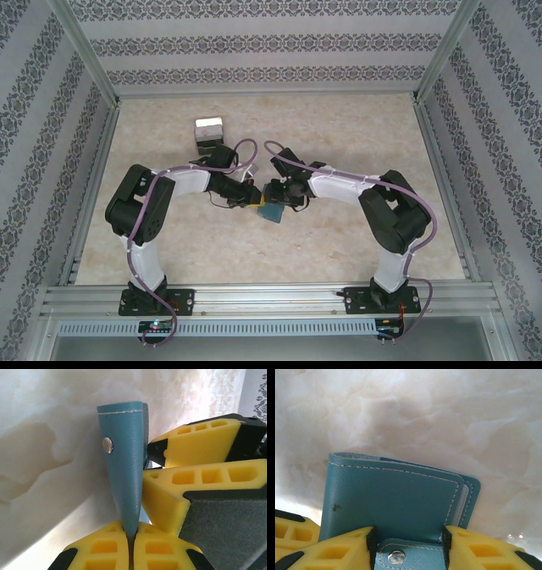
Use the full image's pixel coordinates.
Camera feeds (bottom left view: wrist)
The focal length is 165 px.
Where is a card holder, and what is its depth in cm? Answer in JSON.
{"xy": [125, 465], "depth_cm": 6.7}
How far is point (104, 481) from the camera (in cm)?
11.5
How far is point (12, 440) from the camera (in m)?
0.067
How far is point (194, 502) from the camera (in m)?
0.063
